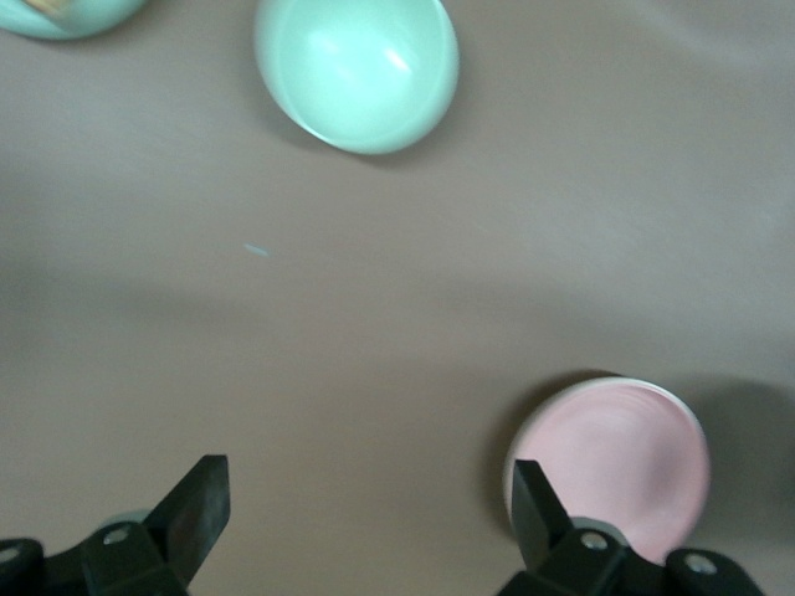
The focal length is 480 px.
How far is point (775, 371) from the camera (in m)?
0.481
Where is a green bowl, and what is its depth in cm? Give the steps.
Position in the image: (357, 68)
Opposite edges: (262, 77), (457, 77)
Size in pixels = 457 − 262 = 195 px
Real size ≈ 14.8 cm
Depth = focal length × real size ÷ size in pixels = 480 × 14.8 ÷ 195 = 36.4 cm
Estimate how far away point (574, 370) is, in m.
0.461
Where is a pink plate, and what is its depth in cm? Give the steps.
Position in the image: (617, 462)
Opposite edges: (592, 518), (640, 380)
Size in pixels = √((640 − 592)² + (518 − 380)²) = 146 px
Real size ≈ 14.4 cm
Depth = focal length × real size ÷ size in pixels = 480 × 14.4 ÷ 146 = 47.3 cm
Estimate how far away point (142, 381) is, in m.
0.427
